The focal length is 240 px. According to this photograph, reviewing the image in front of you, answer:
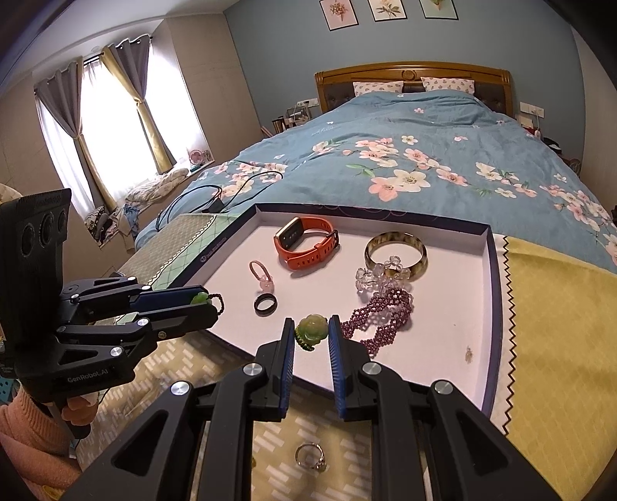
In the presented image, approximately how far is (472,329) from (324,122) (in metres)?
1.533

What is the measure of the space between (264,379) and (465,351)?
5.75 inches

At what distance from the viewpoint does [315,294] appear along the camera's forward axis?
0.217 metres

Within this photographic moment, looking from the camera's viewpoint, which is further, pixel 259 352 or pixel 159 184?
pixel 159 184

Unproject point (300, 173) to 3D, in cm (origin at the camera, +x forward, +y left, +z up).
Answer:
(58.3, 2.5, 24.3)

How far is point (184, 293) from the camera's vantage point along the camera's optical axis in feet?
0.509

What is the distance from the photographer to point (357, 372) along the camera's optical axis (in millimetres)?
81

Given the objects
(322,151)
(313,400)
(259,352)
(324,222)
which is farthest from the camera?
(322,151)

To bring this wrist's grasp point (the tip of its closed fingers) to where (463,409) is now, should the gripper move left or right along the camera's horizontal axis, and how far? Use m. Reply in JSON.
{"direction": "right", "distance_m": 0.048}

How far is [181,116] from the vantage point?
1924 mm

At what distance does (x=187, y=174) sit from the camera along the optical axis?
6.749ft

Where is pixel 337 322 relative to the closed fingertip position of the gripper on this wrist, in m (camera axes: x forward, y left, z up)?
(-0.014, -0.013, 0.009)

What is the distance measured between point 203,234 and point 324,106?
7.335ft

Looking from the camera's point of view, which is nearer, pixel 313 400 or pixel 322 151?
pixel 313 400

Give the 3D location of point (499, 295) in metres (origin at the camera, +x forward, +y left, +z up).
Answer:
(0.131, -0.138, -0.021)

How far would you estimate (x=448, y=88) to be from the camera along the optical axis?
3.816ft

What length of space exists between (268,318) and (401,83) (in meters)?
2.125

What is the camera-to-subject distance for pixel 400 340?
16.3 centimetres

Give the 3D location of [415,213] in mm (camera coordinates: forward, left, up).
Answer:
(223, -109, 55)

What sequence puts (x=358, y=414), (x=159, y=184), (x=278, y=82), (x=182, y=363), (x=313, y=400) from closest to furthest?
1. (x=358, y=414)
2. (x=313, y=400)
3. (x=182, y=363)
4. (x=159, y=184)
5. (x=278, y=82)

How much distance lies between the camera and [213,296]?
0.528 feet

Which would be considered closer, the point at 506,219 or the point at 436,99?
the point at 506,219

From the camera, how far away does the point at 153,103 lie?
5.351 ft

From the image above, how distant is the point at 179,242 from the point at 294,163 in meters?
0.638

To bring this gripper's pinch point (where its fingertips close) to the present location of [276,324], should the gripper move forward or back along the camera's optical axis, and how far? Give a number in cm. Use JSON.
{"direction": "forward", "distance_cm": 7.3}

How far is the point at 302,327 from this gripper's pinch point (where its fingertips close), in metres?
0.008

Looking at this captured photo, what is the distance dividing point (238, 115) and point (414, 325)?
9.586ft
